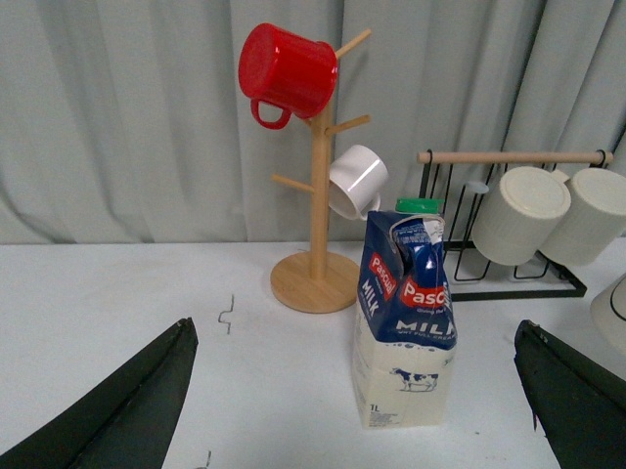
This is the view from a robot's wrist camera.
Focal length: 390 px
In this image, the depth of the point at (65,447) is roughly six centimetres.
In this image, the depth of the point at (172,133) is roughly forty-nine centimetres.
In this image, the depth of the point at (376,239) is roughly thirty centimetres.
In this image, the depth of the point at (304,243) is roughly sixty-one centimetres.
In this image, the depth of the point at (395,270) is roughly twenty-eight centimetres.
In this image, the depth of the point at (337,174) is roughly forty-five centimetres.
